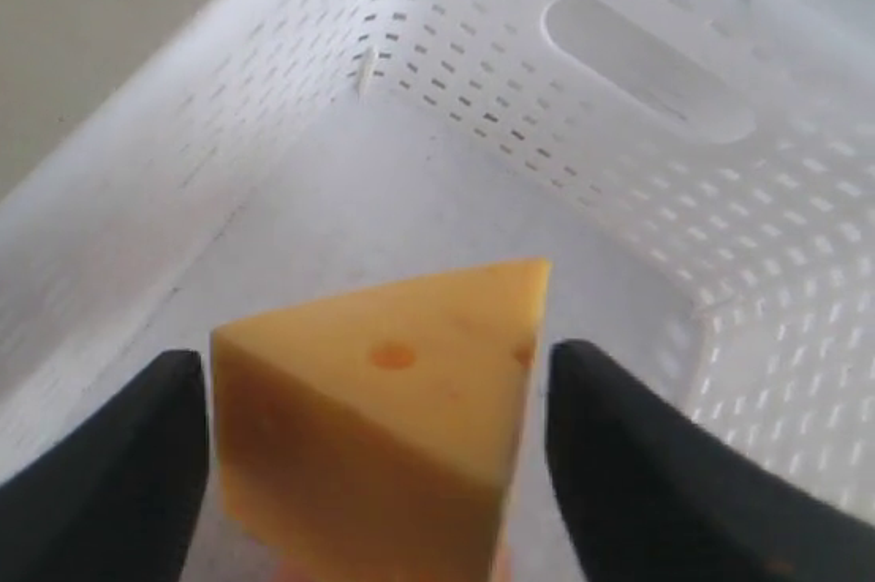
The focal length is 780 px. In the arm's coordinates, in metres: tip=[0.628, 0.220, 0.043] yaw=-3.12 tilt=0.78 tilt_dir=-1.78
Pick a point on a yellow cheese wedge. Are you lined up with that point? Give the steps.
Yellow cheese wedge: at (385, 424)
Spot straight below the gripper: (375, 404)
Error right in the picture ≈ -0.004 m
Error up in the picture ≈ -0.005 m
Picture right, in the arm's axes = (cos(yaw), sin(yaw)) = (cos(-3.12), sin(-3.12)) = (-1.000, -0.022)
Picture up, in the arm's axes = (-sin(yaw), cos(yaw)) = (0.022, -1.000)
Move = error right × picture right + error up × picture up = -0.004 × (-1.000, -0.022) + (-0.005) × (0.022, -1.000) = (0.004, 0.005) m
Goal = tip + move = (0.628, 0.220) + (0.004, 0.005) = (0.632, 0.225) m
Length of the move = √(0.004² + 0.005²) = 0.006 m
Lined up (within 0.02 m)? 0.006 < 0.02, so yes
